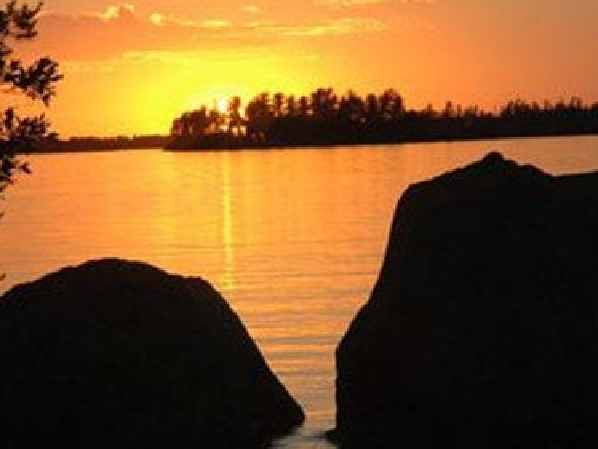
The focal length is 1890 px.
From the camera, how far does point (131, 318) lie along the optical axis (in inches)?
935

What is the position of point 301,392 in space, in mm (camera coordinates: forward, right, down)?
(31299, 37, 2771)

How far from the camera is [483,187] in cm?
2497

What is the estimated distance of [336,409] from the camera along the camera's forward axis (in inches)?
1072

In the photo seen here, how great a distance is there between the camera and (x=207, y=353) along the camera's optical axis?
2424 cm

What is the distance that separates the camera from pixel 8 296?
80.3 feet

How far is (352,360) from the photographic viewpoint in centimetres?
2543

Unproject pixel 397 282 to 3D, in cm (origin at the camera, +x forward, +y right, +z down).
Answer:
(2476, 128, 75)

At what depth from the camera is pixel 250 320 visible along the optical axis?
4385 centimetres

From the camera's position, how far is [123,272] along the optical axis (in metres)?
24.3

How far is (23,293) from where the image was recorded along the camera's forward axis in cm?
2422
